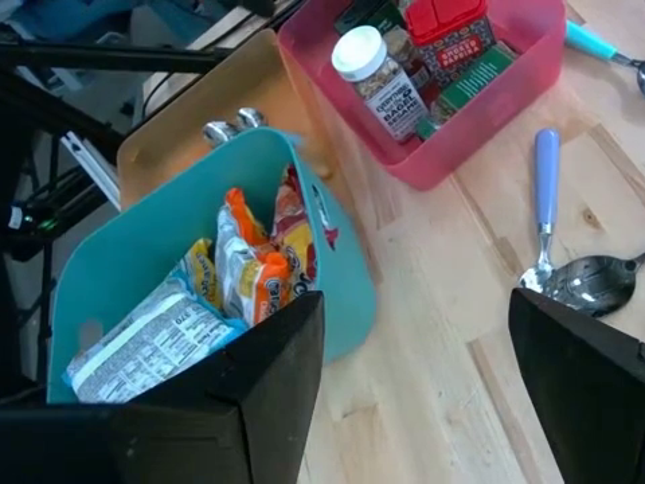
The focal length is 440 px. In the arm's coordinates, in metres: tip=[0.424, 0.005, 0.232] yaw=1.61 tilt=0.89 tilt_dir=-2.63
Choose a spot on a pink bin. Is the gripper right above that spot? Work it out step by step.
Pink bin: pixel (528, 20)
Spot straight below the gripper: (571, 388)
Error right in the picture ≈ 0.017 m (as if seen from straight overhead; perspective puts the point's pixel left of the landing spot)
Error up in the picture ≈ 0.301 m
Picture right, in the arm's axes = (cos(yaw), sin(yaw)) = (cos(1.61), sin(1.61)) = (-0.039, 0.999)
Picture up, in the arm's axes = (-sin(yaw), cos(yaw)) = (-0.999, -0.039)
Move = error right * picture right + error up * picture up = 0.017 * (-0.039, 0.999) + 0.301 * (-0.999, -0.039) = (-0.301, 0.005) m
Goal = tip + move = (0.424, 0.005) + (-0.301, 0.005) = (0.123, 0.010) m
Length of the move = sqrt((-0.301)^2 + 0.005^2) = 0.301 m
Lined up (within 0.02 m)? 0.301 >= 0.02, so no
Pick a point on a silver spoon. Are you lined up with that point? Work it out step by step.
Silver spoon: pixel (591, 284)
Spot straight below the gripper: (571, 388)
Error right in the picture ≈ 0.026 m
Error up in the picture ≈ 0.065 m
Picture right, in the arm's axes = (cos(yaw), sin(yaw)) = (cos(1.61), sin(1.61)) = (-0.039, 0.999)
Picture up, in the arm's axes = (-sin(yaw), cos(yaw)) = (-0.999, -0.039)
Move = error right * picture right + error up * picture up = 0.026 * (-0.039, 0.999) + 0.065 * (-0.999, -0.039) = (-0.066, 0.023) m
Goal = tip + move = (0.424, 0.005) + (-0.066, 0.023) = (0.358, 0.028) m
Length of the move = sqrt((-0.066)^2 + 0.023^2) = 0.070 m
Lined up (within 0.02 m)? 0.070 >= 0.02, so no
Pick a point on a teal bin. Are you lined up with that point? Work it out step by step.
Teal bin: pixel (122, 261)
Spot straight below the gripper: (571, 388)
Error right in the picture ≈ -0.380 m
Error up in the picture ≈ 0.123 m
Picture right, in the arm's axes = (cos(yaw), sin(yaw)) = (cos(1.61), sin(1.61)) = (-0.039, 0.999)
Picture up, in the arm's axes = (-sin(yaw), cos(yaw)) = (-0.999, -0.039)
Move = error right * picture right + error up * picture up = -0.380 * (-0.039, 0.999) + 0.123 * (-0.999, -0.039) = (-0.108, -0.384) m
Goal = tip + move = (0.424, 0.005) + (-0.108, -0.384) = (0.316, -0.379) m
Length of the move = sqrt((-0.108)^2 + (-0.384)^2) = 0.399 m
Lined up (within 0.02 m)? 0.399 >= 0.02, so no
